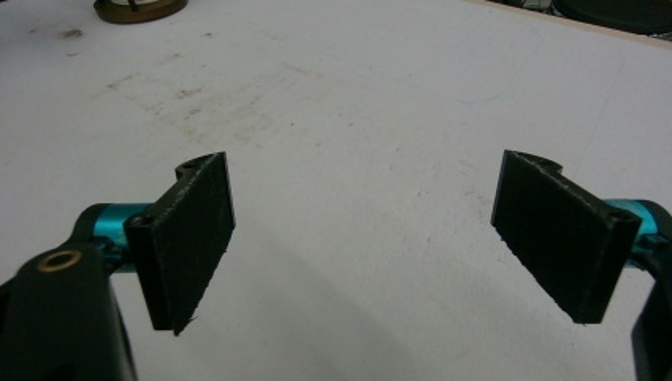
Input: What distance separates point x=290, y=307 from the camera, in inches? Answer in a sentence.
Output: The range from the camera to point x=290, y=307 is 6.6 in.
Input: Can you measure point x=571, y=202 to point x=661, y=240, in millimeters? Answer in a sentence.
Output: The actual distance between point x=571, y=202 and point x=661, y=240 is close to 18 mm.
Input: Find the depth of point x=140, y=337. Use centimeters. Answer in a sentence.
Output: In camera coordinates, point x=140, y=337 has a depth of 16.0 cm.
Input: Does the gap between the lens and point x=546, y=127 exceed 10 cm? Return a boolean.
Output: True
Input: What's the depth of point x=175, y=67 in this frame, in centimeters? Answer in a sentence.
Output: The depth of point x=175, y=67 is 32.9 cm.
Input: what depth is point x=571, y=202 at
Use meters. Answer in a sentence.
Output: Point x=571, y=202 has a depth from the camera of 0.079 m.
